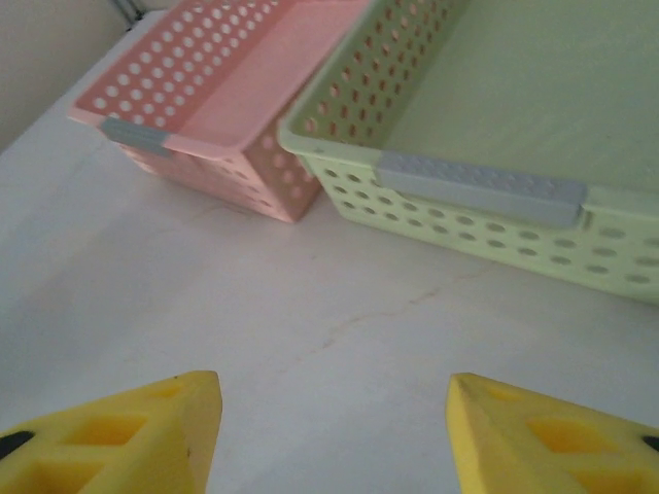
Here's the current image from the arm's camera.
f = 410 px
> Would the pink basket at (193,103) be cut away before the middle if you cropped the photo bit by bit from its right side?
no
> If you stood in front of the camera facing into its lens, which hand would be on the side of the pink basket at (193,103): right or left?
right
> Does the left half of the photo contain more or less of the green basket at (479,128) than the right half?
less
